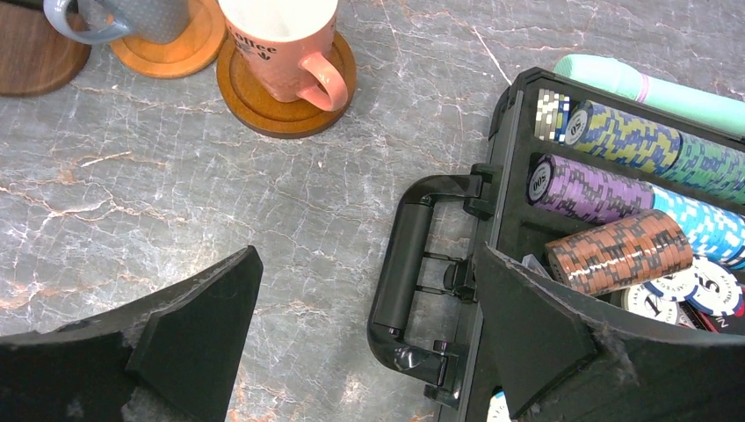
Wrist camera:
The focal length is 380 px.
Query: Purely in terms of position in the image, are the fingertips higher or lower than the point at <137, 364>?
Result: Higher
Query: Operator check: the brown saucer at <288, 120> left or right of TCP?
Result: Left
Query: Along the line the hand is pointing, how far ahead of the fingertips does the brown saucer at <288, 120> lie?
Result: Approximately 15.7 centimetres
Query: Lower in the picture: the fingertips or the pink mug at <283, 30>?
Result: The fingertips
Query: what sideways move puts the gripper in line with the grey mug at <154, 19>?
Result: Left: 15.4 centimetres
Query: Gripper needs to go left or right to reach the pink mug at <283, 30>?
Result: Left
